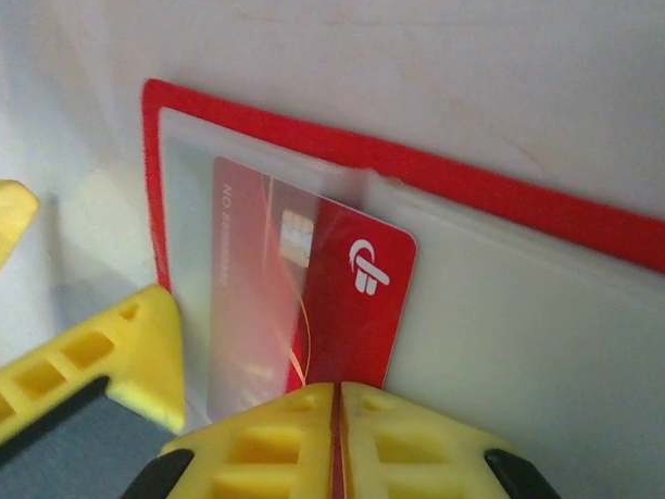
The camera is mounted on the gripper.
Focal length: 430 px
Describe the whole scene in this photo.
A red-edged holder with cloudy clear pockets lies on a pale surface, and a red card with a chip and a white logo is partly tucked into it. Yellow gripper fingers reach in from the bottom of the view, closed together over the lower edge of the card. Other yellow parts and a dark grey area are visible at the left.
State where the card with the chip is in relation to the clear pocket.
The card is partly inside the clear pocket, with one side sticking out.
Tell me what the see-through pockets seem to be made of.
They seem to be made of cloudy, translucent plastic.
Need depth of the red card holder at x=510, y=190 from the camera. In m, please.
about 0.068 meters
